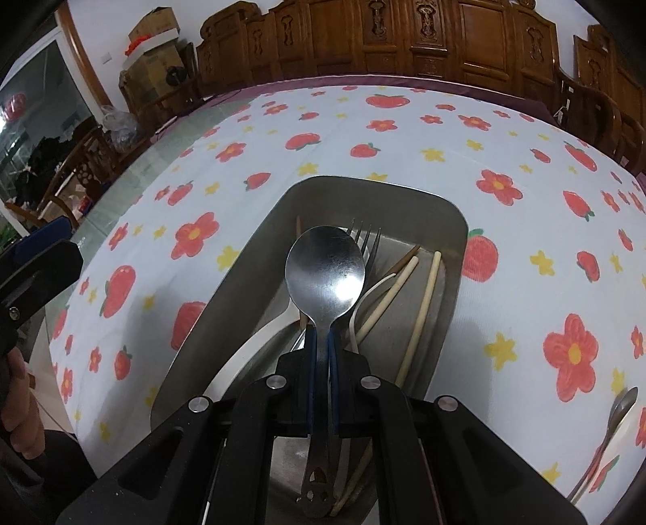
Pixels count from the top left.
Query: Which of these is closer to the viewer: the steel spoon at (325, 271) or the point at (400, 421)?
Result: the point at (400, 421)
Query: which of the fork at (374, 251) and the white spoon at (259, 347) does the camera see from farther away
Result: the fork
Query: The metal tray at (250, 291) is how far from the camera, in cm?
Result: 16.2 cm
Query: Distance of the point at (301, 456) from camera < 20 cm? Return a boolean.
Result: true
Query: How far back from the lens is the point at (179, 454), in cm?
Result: 4.4 cm
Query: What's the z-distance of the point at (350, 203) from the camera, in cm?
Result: 17.8 cm
